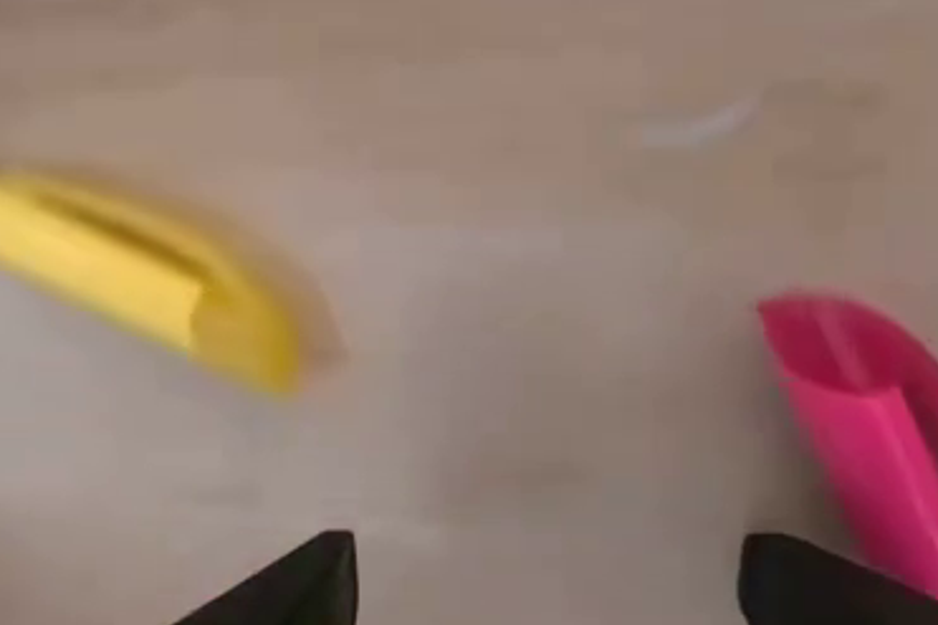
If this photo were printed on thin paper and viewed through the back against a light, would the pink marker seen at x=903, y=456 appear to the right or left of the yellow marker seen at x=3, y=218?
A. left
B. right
A
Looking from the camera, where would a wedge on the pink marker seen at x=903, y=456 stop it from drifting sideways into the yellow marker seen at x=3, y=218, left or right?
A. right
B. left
B
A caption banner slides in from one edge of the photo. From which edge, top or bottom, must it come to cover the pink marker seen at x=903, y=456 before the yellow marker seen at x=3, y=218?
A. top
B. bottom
B
